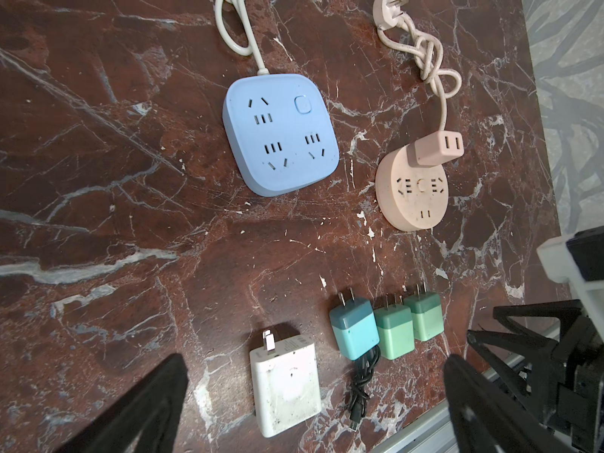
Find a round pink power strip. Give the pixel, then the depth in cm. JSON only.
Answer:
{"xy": [413, 196], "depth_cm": 29.7}

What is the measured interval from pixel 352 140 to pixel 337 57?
97mm

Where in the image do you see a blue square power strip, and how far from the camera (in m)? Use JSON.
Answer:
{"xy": [279, 133], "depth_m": 0.232}

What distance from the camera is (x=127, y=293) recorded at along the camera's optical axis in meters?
0.204

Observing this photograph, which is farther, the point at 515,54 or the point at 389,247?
the point at 515,54

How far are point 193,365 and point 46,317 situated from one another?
0.103 meters

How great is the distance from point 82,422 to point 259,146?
0.746 feet

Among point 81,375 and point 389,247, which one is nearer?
point 81,375

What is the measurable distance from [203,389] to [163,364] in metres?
0.158

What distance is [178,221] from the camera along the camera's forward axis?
0.222 metres

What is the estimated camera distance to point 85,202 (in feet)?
0.652

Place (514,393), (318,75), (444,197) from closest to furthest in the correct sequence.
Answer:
1. (514,393)
2. (318,75)
3. (444,197)

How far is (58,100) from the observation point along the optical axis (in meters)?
0.198

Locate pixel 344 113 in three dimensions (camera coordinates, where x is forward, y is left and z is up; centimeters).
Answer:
(30.2, -5.2, 12.7)

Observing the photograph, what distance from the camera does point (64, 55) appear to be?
0.663ft

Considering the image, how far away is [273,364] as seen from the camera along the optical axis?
0.211 metres

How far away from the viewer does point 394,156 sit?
29.2 cm

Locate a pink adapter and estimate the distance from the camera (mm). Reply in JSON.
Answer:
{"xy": [434, 149], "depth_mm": 263}

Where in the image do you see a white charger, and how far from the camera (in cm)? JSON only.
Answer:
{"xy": [285, 388], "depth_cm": 21.3}

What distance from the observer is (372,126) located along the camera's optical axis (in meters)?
0.319

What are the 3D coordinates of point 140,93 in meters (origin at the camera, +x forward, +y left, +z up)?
(0.219, 0.132, 0.103)
